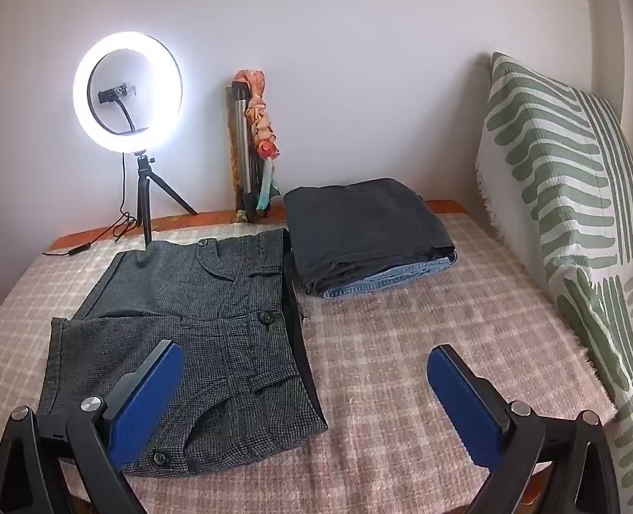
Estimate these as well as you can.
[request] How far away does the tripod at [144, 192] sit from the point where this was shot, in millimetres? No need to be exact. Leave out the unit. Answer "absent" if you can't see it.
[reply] 555
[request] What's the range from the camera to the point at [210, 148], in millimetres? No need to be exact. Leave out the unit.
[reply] 608
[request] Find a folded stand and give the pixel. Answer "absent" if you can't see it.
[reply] [252, 149]
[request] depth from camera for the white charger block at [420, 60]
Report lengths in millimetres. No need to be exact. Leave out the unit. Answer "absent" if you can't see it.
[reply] absent
